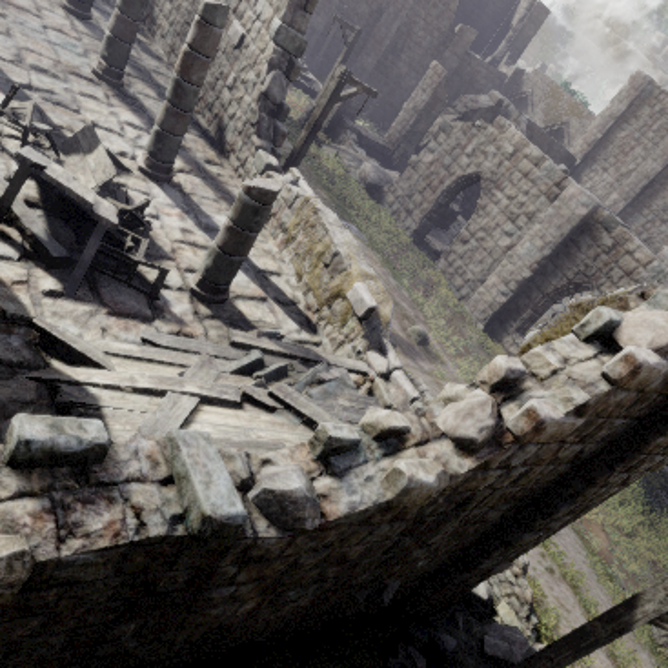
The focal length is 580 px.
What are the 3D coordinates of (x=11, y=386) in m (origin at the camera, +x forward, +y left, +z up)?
(6.60, 3.59, -0.64)

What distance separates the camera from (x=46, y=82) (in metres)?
12.8

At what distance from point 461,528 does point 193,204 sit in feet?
28.7

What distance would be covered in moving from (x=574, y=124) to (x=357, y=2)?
17115 mm

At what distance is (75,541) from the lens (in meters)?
3.46

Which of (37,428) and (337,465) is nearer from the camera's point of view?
(37,428)

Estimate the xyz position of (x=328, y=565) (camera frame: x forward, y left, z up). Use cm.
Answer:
(558, 5, -235)

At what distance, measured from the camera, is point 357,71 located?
45854mm

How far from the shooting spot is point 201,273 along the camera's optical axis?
32.7ft

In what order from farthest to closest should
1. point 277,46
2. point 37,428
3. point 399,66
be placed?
point 399,66 > point 277,46 > point 37,428

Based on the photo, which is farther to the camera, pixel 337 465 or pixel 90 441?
pixel 337 465

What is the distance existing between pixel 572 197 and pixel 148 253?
1590 cm

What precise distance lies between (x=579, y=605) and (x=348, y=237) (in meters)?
9.51

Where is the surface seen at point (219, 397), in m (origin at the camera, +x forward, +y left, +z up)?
(7.57, 1.48, -0.87)

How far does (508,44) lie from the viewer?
49486 mm

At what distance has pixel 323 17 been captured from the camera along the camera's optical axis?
1736 inches

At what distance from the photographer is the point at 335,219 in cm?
1265

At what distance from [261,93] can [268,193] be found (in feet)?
20.5

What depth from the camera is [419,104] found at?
33123 millimetres

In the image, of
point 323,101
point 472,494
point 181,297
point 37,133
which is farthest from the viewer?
point 323,101

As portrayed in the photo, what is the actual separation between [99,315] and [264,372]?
2.42 meters

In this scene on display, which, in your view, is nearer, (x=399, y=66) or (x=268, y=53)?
(x=268, y=53)

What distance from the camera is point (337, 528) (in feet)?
16.1
